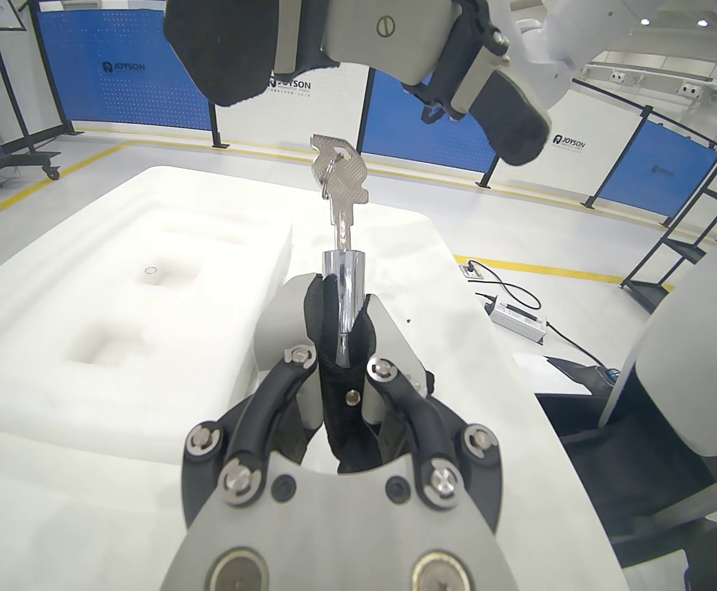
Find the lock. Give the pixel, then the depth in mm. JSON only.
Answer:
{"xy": [343, 291], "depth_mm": 108}

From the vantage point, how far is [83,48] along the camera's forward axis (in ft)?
6.691

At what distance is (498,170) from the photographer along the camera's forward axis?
2.901 meters

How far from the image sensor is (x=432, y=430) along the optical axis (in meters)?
0.069

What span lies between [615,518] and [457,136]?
314.7 cm

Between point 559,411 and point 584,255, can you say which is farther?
point 584,255

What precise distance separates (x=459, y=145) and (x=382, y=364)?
3.347m

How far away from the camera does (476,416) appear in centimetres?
24.4

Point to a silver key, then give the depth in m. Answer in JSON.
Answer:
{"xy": [341, 185], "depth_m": 0.118}

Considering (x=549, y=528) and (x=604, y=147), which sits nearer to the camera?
(x=549, y=528)

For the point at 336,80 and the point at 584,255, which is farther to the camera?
the point at 336,80

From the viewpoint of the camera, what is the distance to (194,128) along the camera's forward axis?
257.9cm

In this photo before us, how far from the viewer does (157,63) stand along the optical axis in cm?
218.5

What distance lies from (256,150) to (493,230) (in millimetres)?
2418

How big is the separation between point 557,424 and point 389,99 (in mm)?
2895

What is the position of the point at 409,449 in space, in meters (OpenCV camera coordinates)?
(0.017, 0.038, 0.067)

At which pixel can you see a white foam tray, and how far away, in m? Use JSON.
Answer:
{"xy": [111, 291], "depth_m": 0.230}

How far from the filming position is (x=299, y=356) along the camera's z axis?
0.090m

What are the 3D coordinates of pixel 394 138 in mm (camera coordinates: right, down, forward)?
(529, -1665, 2709)

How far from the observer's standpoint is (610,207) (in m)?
3.166
